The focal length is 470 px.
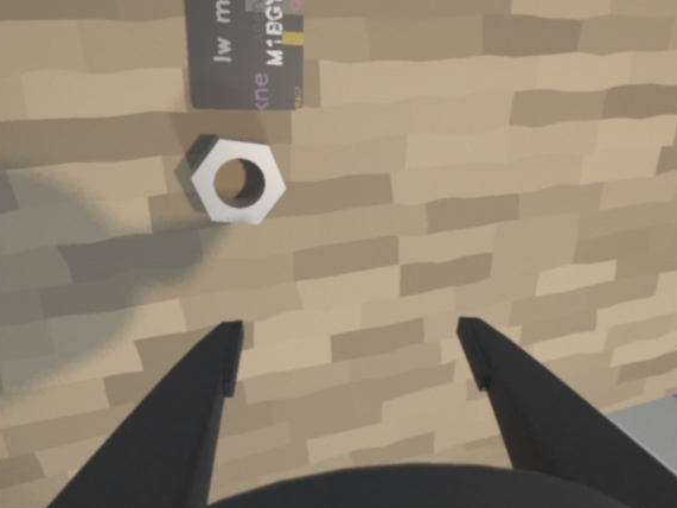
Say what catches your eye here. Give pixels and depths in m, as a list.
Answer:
- nut (248, 203): 0.232 m
- card (244, 35): 0.217 m

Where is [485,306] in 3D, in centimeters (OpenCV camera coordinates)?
(10.0, 3.6, 32.0)

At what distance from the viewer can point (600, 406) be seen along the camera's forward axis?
395 millimetres

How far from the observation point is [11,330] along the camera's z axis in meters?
0.234

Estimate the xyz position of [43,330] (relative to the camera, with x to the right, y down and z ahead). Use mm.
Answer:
(-150, 39, 238)

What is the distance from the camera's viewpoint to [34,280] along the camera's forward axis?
0.229m

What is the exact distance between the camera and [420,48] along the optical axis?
24.4cm

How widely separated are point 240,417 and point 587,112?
285 mm

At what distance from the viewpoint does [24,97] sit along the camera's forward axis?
201 mm

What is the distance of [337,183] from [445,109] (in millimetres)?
73

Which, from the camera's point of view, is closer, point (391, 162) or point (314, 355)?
point (391, 162)

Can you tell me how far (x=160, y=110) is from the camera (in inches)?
8.60

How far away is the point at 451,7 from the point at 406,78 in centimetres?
4.2

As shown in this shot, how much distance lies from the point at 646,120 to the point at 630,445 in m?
0.288

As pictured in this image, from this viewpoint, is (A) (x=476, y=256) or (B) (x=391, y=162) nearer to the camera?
(B) (x=391, y=162)

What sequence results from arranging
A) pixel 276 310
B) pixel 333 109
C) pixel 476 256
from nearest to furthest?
pixel 333 109, pixel 276 310, pixel 476 256

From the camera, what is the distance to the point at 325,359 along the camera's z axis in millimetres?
296

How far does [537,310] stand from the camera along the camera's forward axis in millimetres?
335
